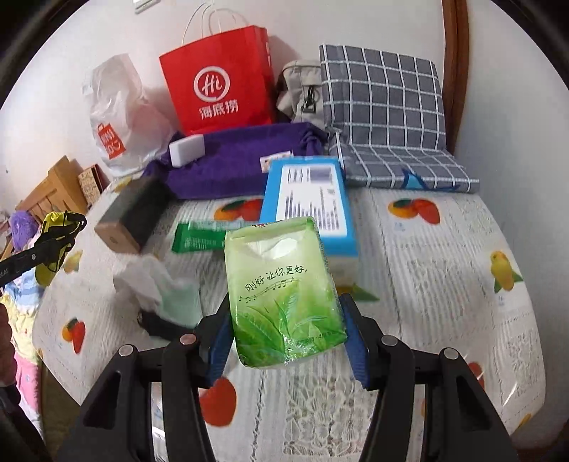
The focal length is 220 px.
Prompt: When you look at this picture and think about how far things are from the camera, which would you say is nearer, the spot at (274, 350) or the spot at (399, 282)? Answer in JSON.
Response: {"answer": "spot at (274, 350)"}

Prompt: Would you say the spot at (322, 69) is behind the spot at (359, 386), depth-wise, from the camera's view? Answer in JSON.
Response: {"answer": true}

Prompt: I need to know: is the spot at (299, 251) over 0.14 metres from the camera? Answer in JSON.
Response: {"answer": false}

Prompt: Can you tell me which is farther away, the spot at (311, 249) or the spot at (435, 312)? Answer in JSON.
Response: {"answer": "spot at (435, 312)"}

